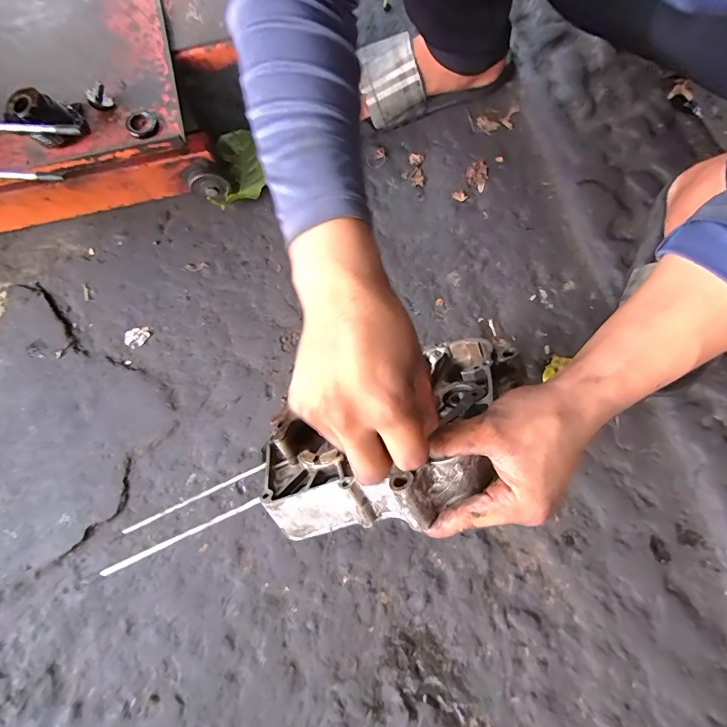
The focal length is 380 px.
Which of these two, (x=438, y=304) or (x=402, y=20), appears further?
(x=402, y=20)

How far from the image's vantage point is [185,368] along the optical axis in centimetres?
47.1

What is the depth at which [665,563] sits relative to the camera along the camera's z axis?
0.41 meters

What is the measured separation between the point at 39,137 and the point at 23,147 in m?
0.03

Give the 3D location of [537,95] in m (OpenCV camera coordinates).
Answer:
(0.239, -0.366, 0.525)

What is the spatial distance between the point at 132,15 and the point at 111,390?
39.2cm

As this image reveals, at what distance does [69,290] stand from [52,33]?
0.876ft

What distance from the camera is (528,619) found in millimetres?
408

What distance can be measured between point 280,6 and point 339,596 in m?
0.51

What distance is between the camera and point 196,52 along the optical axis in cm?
38.1

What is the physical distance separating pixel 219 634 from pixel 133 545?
5.31 inches

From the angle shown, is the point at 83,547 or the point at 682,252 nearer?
the point at 682,252

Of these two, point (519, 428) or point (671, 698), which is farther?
point (671, 698)

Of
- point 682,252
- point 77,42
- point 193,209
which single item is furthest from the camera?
point 193,209

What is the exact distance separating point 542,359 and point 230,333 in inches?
15.19

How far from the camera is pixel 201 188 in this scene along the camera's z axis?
485 mm

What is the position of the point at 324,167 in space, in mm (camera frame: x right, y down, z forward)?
(-24, -119, 233)

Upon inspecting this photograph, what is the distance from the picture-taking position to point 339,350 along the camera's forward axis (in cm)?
21.3

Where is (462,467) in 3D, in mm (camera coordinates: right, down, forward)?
(67, 71, 262)

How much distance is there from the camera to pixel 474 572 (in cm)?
41.9

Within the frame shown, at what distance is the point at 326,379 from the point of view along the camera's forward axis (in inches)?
8.33

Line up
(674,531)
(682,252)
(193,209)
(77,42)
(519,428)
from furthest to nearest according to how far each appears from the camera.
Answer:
1. (193,209)
2. (674,531)
3. (77,42)
4. (682,252)
5. (519,428)

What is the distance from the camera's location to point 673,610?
39.6 centimetres
